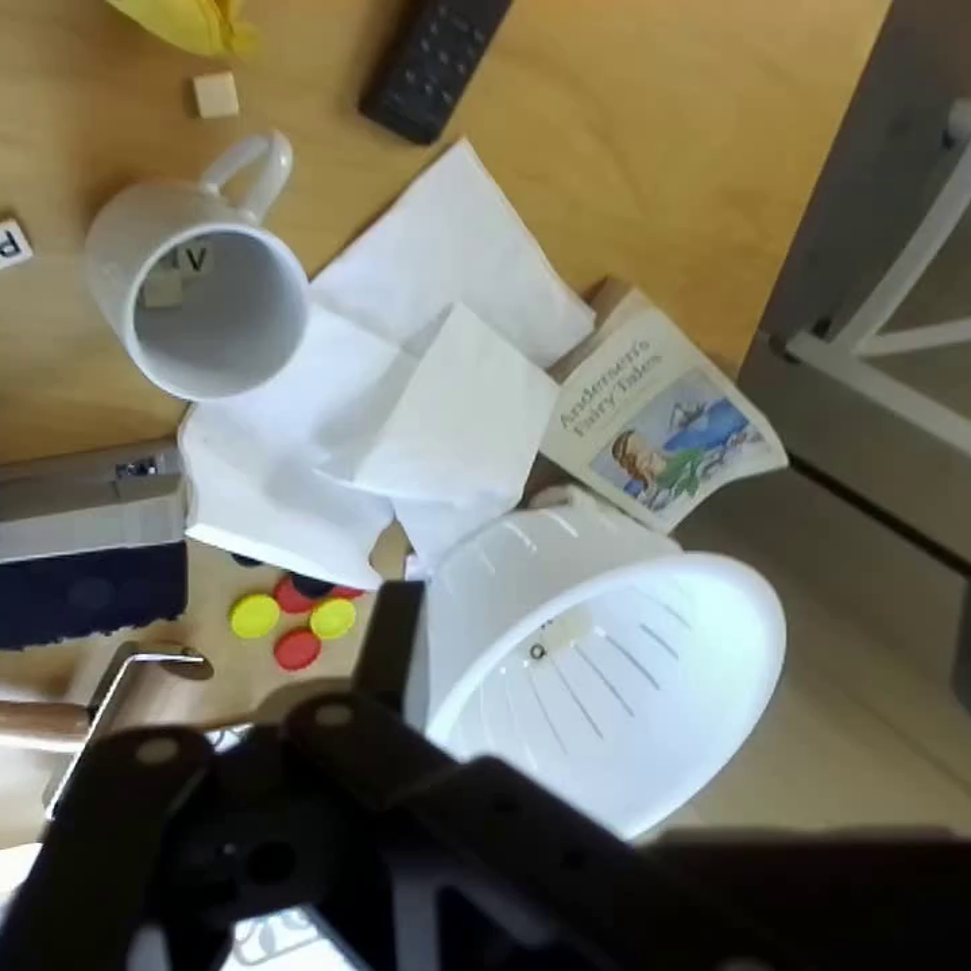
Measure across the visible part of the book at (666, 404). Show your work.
Physical size ≈ 12.4 cm
Endpoints: (586, 485), (710, 361)
Size in pixels = √((710 − 586)² + (485 − 361)²) = 175 px
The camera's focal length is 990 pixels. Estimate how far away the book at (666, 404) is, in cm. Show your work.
Depth = focal length × physical size / size in pixels = 990 × 12.4 / 175 = 70.1 cm
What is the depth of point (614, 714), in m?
0.722
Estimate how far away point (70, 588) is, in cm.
53.8
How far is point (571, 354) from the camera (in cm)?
66.3
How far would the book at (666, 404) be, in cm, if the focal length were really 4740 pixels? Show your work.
Depth = focal length × physical size / size in pixels = 4740 × 12.4 / 175 = 335.9 cm
